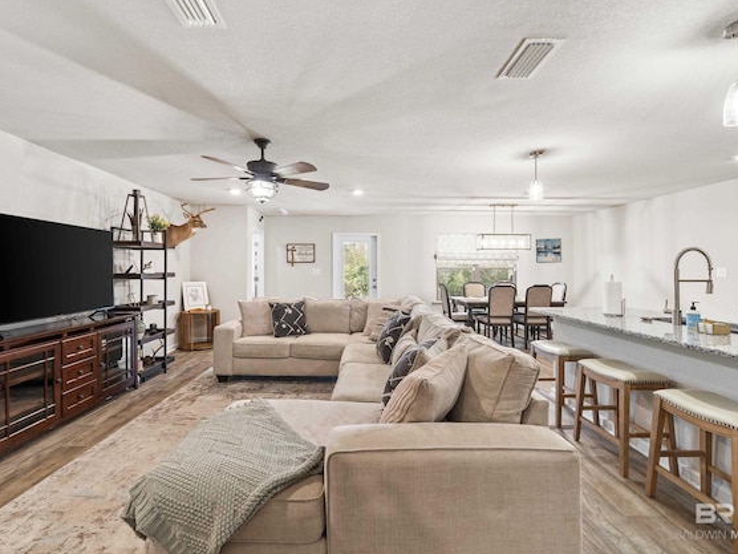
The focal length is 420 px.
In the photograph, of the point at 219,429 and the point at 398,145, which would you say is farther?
the point at 398,145

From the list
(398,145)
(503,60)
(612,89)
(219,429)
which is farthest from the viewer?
(398,145)

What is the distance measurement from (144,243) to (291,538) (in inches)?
165

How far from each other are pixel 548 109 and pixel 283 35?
1.95 m

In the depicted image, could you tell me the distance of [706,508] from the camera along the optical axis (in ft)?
6.96

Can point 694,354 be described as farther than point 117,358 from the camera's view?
No

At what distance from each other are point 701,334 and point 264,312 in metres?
3.99

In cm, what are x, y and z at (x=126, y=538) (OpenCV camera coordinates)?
(-111, 119, 189)

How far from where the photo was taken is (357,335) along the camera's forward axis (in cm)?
488

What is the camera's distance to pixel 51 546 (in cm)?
183

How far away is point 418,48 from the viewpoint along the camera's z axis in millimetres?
2170

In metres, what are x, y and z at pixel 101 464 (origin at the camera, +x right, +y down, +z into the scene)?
(-1.68, 1.18, 2.59)

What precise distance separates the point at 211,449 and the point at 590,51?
103 inches

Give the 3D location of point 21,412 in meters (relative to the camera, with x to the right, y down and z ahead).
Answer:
(-2.38, 0.93, 2.81)

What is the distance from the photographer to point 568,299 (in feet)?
29.7

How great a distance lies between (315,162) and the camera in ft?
14.6

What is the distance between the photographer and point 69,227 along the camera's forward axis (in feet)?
11.6

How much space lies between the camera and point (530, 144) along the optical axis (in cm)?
385

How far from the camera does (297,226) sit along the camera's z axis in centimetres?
857

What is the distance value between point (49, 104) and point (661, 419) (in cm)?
421

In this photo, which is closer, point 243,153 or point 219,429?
point 219,429

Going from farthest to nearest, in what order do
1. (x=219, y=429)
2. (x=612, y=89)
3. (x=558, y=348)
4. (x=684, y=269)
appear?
1. (x=684, y=269)
2. (x=558, y=348)
3. (x=612, y=89)
4. (x=219, y=429)

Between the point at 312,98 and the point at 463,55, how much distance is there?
1042 mm
